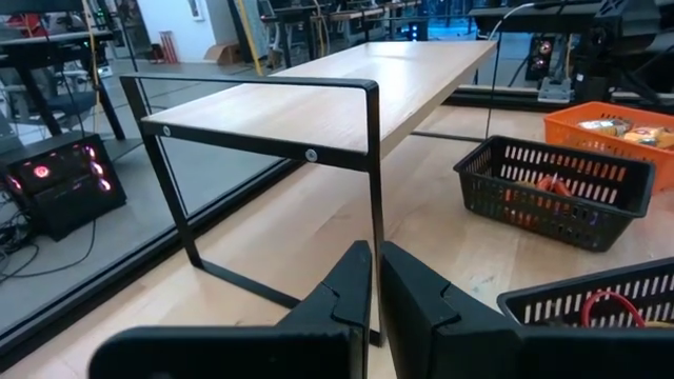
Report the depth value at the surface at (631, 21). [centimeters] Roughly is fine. 52
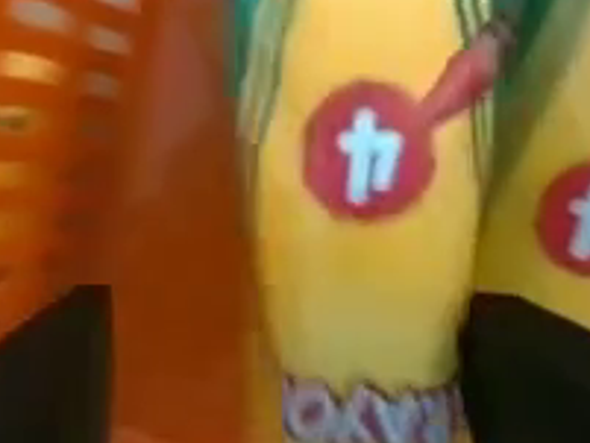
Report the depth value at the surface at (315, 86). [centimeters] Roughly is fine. 10
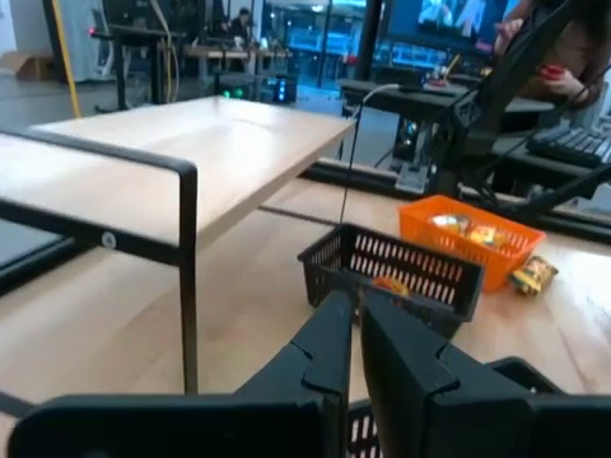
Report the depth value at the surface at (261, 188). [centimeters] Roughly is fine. 26
